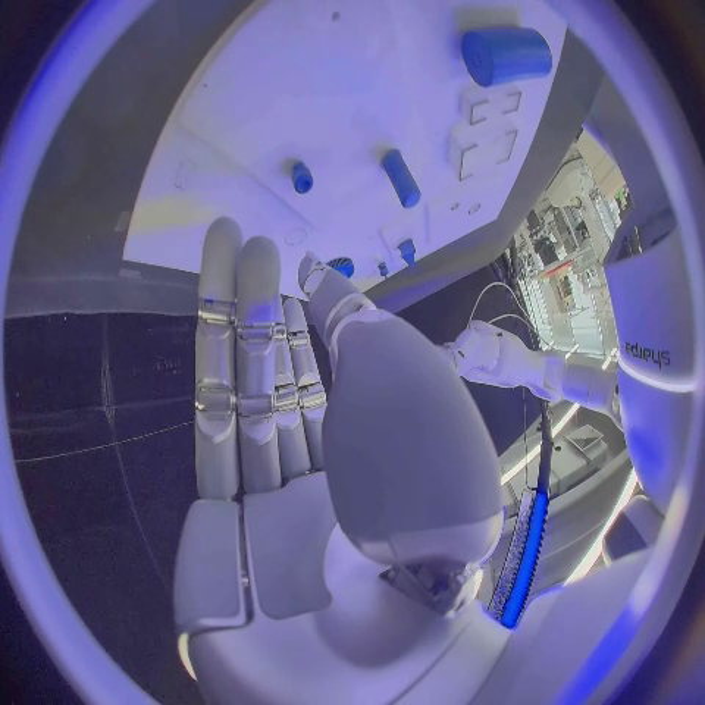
Could you estimate how far the point at [416, 282] is from the camera in cm? Say it as you would aloud.
=> Fifty-four centimetres
For this image, is the camera closer to the point at [201, 218] or not, when compared with the point at [200, 188]? (yes/no)
=> No
hey which is further back, the point at [172, 287] or the point at [513, 262]
=> The point at [513, 262]
How much distance lies between the point at [172, 287] and the point at [513, 262], point to point in cm? Say it as you would aloud.
=> Ninety-nine centimetres
For my depth test, please say which of the point at [325, 132] and the point at [174, 326] is the farther object.
=> The point at [174, 326]
What distance is there between the point at [325, 132] and the point at [416, 282] in cm? Say it as you would aloud.
=> Forty-nine centimetres
